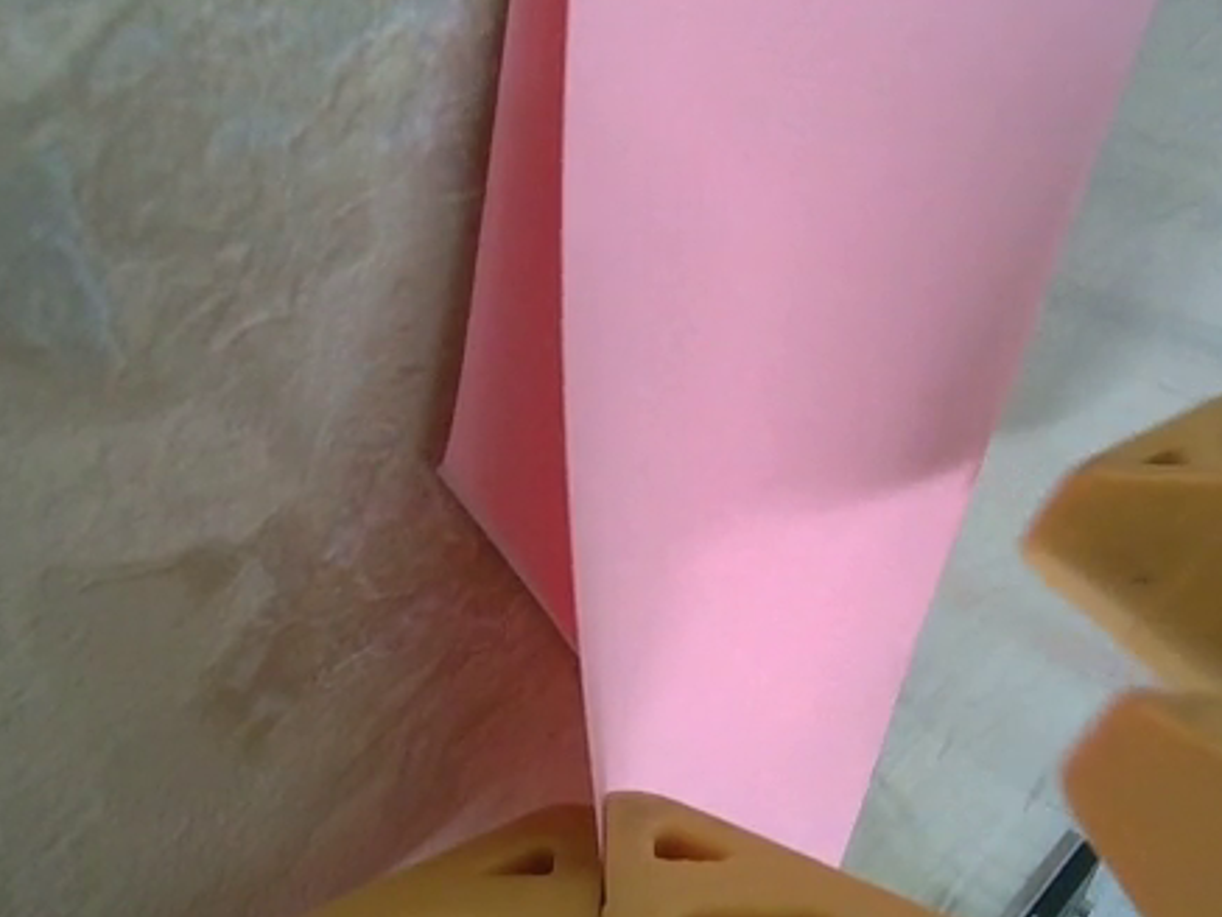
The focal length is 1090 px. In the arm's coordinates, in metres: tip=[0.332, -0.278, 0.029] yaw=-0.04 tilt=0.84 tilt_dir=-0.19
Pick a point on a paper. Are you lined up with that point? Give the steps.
Paper: at (820, 202)
Going straight down, the gripper lands at: (499, 769)
Error right in the image ≈ 0.040 m
Error up in the image ≈ 0.046 m
Image right, in the arm's axes = (cos(yaw), sin(yaw)) = (cos(-0.04), sin(-0.04)) = (0.999, -0.040)
Image up, in the arm's axes = (-sin(yaw), cos(yaw)) = (0.040, 0.999)
Move = error right × image right + error up × image up = 0.040 × (0.999, -0.040) + 0.046 × (0.040, 0.999) = (0.042, 0.044) m
New position = tip + move = (0.332, -0.278) + (0.042, 0.044) = (0.374, -0.234) m
Distance to move = √(0.042² + 0.044²) = 0.061 m
Lined up (within 0.02 m)? 0.061 ≥ 0.02, so no
